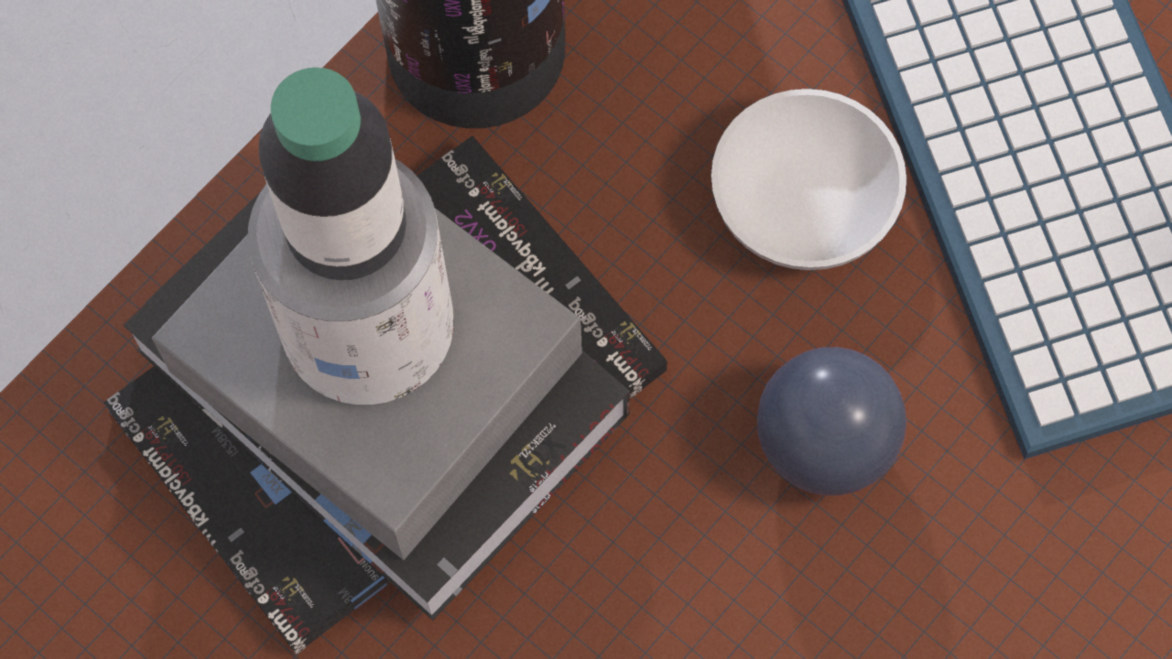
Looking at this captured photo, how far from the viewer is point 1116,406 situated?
1.118 metres

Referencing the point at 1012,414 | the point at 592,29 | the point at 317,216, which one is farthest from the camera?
the point at 592,29

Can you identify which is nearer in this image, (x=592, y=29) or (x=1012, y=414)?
(x=1012, y=414)

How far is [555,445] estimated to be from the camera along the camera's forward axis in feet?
3.540

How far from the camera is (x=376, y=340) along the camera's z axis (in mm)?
963

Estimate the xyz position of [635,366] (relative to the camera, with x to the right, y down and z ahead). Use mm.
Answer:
(23, 17, 1128)

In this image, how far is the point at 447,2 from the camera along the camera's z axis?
1.064 m

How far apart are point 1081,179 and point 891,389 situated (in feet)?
0.516

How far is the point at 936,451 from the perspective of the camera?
1.126m

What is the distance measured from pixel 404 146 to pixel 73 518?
0.237 m

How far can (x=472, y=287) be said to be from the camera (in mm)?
1056

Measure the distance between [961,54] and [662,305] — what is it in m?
0.191

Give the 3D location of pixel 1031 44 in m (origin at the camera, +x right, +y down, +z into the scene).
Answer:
(0.215, -0.138, 1.179)

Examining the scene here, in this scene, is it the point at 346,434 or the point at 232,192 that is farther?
the point at 232,192

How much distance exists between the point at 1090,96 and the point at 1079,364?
137 millimetres

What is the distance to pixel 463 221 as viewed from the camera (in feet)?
3.785

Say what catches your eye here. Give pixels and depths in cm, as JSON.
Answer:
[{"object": "bowl", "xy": [808, 178], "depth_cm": 117.0}, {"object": "bottle", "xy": [331, 176], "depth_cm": 86.2}]

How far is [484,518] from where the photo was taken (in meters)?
1.068
